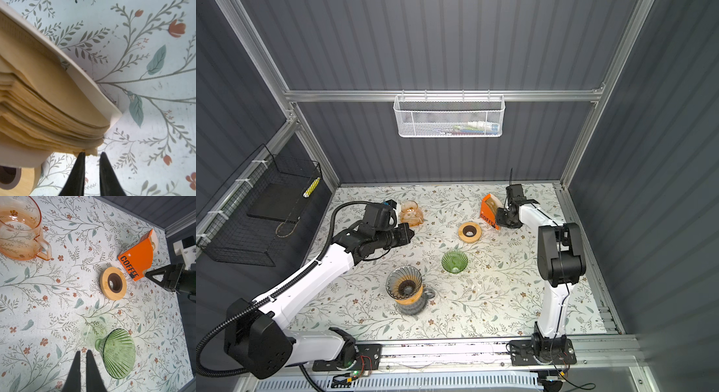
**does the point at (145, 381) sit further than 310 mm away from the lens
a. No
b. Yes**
b. Yes

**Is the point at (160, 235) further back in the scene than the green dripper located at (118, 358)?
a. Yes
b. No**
a. Yes

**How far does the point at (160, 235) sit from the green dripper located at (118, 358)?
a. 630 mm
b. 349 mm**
a. 630 mm

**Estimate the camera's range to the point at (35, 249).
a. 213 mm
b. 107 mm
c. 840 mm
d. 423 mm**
a. 213 mm

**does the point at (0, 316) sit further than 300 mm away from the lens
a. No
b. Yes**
a. No

